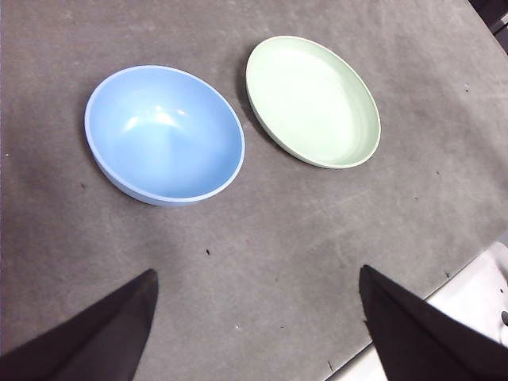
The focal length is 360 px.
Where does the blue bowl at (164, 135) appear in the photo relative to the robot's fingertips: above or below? Above.
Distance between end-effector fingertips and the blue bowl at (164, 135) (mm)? ~270 mm.
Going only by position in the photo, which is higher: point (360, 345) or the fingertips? The fingertips.
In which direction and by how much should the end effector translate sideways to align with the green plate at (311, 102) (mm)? Right 69 mm.
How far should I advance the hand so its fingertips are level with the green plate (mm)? ~395 mm.
